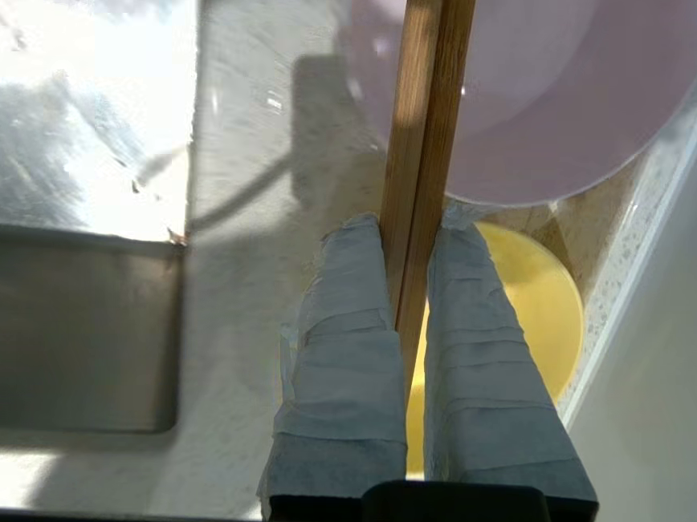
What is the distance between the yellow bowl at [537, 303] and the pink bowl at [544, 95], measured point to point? 8.4cm
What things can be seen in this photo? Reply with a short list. Sink, counter, pink bowl, yellow bowl, wooden piece, gripper fingers
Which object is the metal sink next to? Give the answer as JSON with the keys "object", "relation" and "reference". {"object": "sink", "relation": "next to", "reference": "counter"}
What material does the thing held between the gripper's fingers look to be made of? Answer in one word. Wood
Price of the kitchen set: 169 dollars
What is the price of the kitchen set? The kitchen set costs 169 dollars.
